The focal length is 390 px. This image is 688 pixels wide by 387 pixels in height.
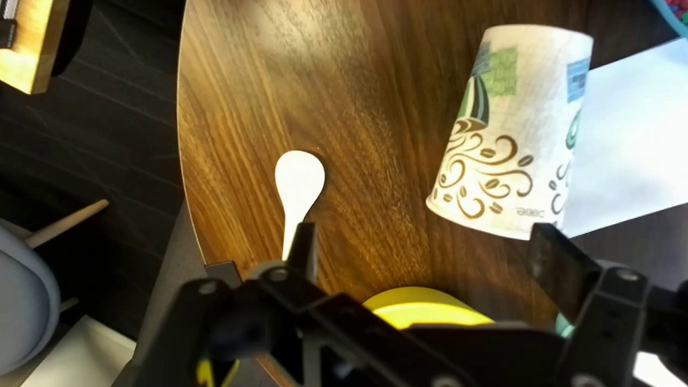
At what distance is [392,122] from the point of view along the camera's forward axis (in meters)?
0.289

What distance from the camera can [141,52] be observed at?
1301mm

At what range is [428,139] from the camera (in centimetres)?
29.2

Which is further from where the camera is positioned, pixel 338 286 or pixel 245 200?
pixel 338 286

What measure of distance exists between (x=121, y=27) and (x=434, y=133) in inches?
53.50

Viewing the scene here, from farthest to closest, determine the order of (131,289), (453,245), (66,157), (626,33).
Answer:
(131,289) > (66,157) > (453,245) > (626,33)

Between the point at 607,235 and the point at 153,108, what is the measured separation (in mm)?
1414

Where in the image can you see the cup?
(508,129)

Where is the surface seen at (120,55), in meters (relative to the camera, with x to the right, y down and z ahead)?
(-0.752, -0.463, 1.310)

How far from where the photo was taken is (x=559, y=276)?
135mm

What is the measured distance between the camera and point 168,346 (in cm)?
8.6

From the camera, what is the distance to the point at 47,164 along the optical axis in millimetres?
1489

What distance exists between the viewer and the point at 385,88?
281mm

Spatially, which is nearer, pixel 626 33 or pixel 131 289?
pixel 626 33

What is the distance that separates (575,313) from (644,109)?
0.721 ft

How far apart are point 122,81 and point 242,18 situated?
4.279 ft

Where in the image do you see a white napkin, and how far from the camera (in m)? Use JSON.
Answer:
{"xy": [635, 134], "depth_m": 0.281}

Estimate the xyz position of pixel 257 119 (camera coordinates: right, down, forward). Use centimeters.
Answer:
(-6.7, -5.6, 29.4)

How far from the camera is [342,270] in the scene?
0.337 metres
